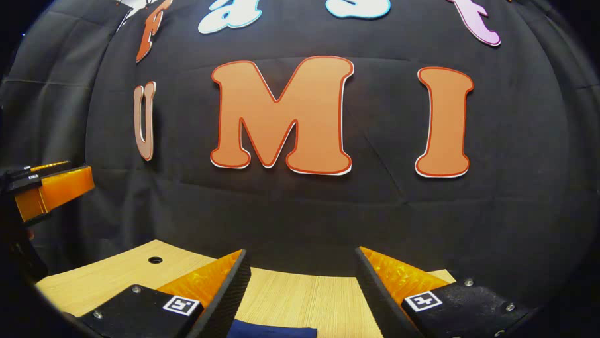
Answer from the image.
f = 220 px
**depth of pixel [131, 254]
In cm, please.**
51.4 centimetres

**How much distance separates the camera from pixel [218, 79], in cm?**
44.6 centimetres

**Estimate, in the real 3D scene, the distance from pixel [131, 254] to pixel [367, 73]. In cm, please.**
95.0 centimetres

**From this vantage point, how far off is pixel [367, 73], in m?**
0.389 metres

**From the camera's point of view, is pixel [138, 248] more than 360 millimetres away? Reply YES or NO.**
YES

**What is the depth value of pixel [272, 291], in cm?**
47.9 centimetres

